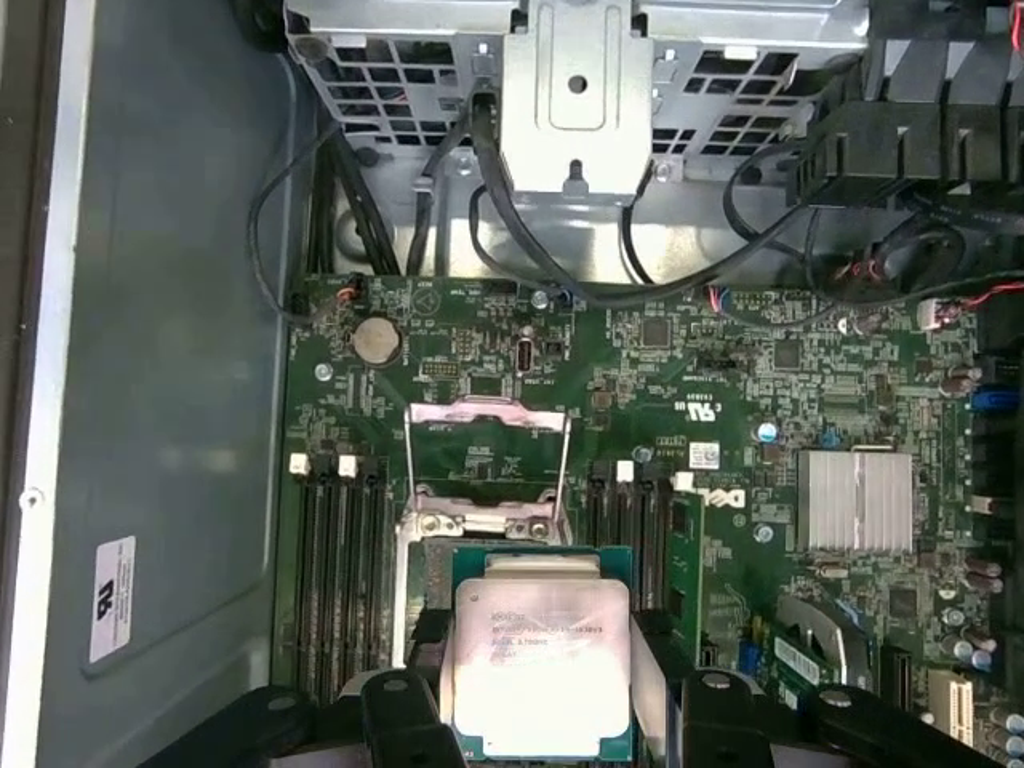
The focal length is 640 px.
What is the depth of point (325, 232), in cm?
29.8
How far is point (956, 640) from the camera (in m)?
0.268
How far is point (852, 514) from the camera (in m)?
0.262
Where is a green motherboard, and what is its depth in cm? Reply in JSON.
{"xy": [698, 407], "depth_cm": 27.7}
